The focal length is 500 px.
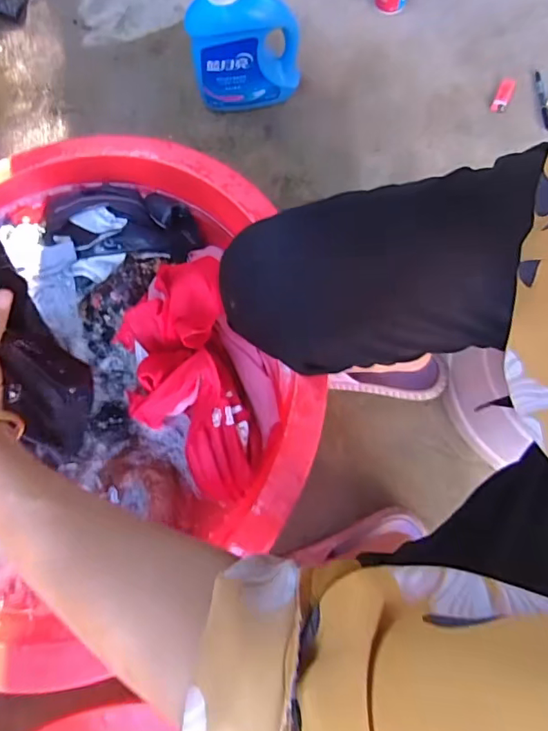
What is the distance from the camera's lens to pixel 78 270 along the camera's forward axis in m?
0.747

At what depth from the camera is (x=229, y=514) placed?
0.720 metres

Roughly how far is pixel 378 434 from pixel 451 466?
10.5 cm

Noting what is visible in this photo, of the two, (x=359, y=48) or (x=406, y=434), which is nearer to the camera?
(x=406, y=434)

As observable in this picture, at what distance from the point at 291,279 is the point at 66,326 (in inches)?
20.25

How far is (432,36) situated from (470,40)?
0.079m

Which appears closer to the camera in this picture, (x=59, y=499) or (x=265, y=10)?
(x=59, y=499)

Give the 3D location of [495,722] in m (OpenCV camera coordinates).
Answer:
(0.060, 0.095, 0.182)

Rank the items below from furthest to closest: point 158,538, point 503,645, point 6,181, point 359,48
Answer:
1. point 359,48
2. point 6,181
3. point 158,538
4. point 503,645

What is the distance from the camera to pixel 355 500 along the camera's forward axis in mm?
800

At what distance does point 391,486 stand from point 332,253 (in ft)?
1.791

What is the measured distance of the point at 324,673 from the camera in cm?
22.3

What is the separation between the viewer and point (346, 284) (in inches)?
12.92

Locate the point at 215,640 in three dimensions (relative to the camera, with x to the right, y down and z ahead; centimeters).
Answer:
(-2.9, 10.6, 24.1)

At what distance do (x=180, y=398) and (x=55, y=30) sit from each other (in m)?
1.048

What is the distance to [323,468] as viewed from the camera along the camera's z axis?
2.656ft

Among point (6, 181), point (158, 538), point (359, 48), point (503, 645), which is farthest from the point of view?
point (359, 48)

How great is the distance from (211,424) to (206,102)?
0.666m

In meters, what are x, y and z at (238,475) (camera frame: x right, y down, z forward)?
(-0.055, 0.121, 0.687)

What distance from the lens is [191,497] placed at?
2.311ft

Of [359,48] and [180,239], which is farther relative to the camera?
[359,48]

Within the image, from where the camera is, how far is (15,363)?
1.423 feet

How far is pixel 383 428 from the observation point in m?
0.826
